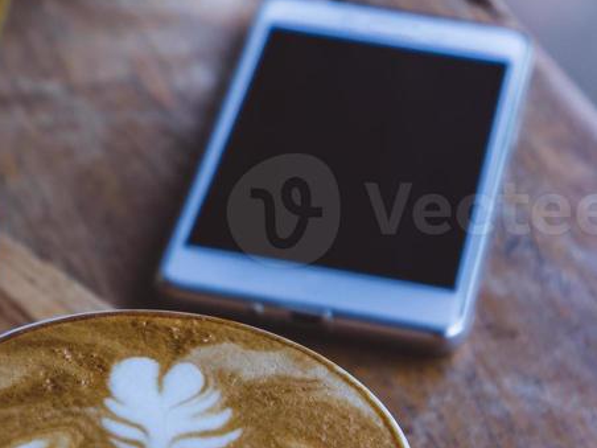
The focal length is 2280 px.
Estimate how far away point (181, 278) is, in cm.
57.2
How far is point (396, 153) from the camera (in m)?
0.612
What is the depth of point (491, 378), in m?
0.565
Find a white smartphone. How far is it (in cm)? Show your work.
Position in the image: (353, 171)
Endpoints: (229, 311), (482, 25)
Span in the image = sqrt((482 - 229)**2 + (311 - 25)**2) = 382 px
True span ~ 10.1 cm
Distance = focal length * true span / span in the image = 2280 * 10.1 / 382 = 60.3 cm
